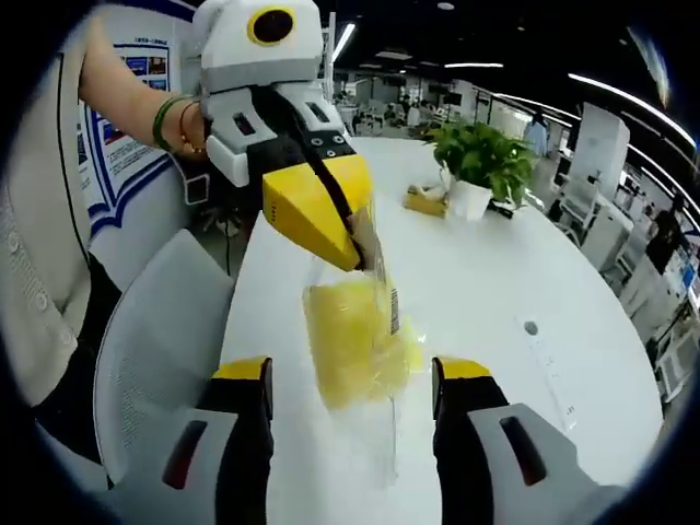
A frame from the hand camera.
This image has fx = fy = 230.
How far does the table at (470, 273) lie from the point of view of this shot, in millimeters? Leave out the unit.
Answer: 489
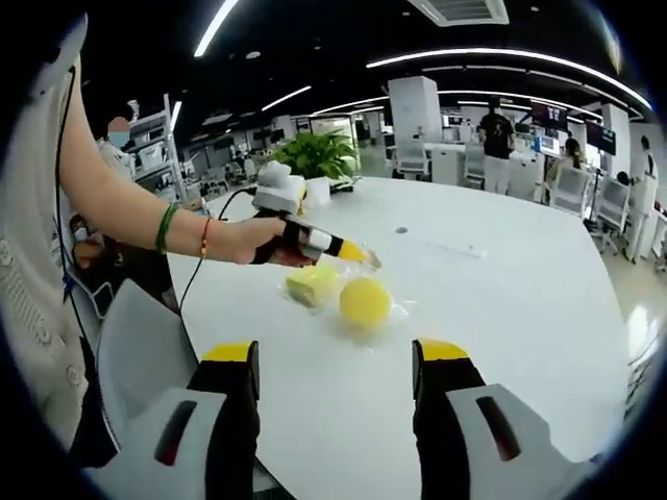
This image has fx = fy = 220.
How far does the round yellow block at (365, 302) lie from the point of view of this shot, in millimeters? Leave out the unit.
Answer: 320
